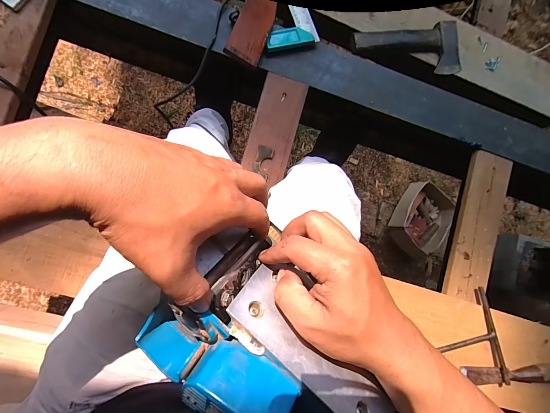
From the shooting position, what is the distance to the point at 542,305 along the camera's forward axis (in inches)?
69.09

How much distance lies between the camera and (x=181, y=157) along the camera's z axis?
0.175 metres

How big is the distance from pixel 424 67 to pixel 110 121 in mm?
1432

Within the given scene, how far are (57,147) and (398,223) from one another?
1.543 metres

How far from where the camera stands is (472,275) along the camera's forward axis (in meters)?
0.617

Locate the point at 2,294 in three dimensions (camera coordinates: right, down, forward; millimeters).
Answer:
(-1302, 422, 1341)

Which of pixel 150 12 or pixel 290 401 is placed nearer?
pixel 290 401

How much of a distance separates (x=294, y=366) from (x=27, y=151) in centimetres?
20.9

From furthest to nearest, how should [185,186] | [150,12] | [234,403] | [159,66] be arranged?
[159,66]
[150,12]
[234,403]
[185,186]

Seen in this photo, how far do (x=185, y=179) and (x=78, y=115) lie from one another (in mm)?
1626

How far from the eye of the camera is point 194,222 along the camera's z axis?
0.165 m

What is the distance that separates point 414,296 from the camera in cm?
57.8

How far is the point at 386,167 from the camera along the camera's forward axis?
1.654m

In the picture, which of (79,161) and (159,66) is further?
(159,66)

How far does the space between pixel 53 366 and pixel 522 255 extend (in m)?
1.889

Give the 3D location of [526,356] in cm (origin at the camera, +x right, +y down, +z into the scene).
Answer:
(55.8, 33.2, 62.3)

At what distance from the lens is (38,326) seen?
44.7cm

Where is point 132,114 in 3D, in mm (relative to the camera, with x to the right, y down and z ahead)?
(-742, -480, 1462)

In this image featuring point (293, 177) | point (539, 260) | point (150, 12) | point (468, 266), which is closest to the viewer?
point (293, 177)

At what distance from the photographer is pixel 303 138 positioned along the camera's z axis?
1.577 meters

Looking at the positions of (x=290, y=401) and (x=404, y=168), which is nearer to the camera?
(x=290, y=401)

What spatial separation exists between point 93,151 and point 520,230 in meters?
2.266

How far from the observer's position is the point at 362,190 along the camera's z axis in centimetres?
160.5
